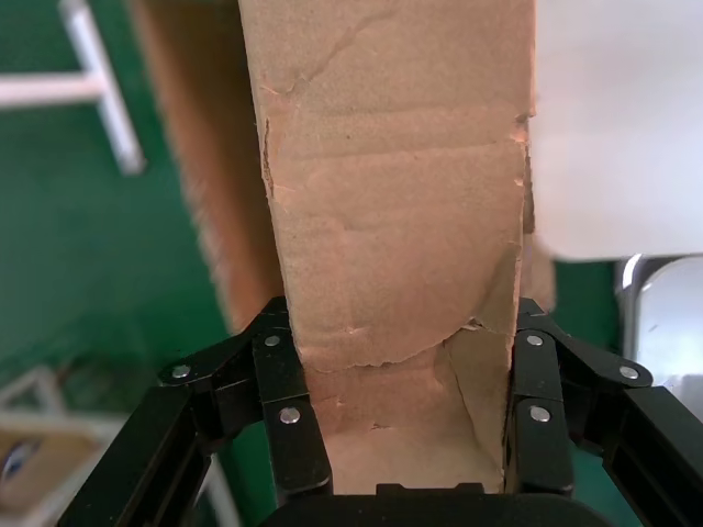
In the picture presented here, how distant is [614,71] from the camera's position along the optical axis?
459 mm

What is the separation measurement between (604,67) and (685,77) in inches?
2.91

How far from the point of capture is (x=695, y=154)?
463mm

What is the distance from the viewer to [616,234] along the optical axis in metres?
0.510

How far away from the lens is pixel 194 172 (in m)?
0.473

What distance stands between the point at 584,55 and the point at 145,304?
4.500 feet

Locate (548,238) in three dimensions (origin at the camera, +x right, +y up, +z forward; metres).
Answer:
(0.223, 0.028, 0.534)

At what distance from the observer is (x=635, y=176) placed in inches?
19.15

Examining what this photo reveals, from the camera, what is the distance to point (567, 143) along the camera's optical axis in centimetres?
49.6

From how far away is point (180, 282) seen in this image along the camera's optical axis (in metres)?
1.462

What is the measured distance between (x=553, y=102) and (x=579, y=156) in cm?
6.3

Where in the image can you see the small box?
(399, 198)

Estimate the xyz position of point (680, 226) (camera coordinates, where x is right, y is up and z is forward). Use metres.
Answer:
(0.346, 0.039, 0.489)

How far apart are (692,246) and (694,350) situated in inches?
17.82

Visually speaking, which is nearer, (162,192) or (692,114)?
(692,114)

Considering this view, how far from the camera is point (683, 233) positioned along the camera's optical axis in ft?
1.609

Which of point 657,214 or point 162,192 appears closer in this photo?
point 657,214

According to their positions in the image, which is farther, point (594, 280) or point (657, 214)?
point (594, 280)
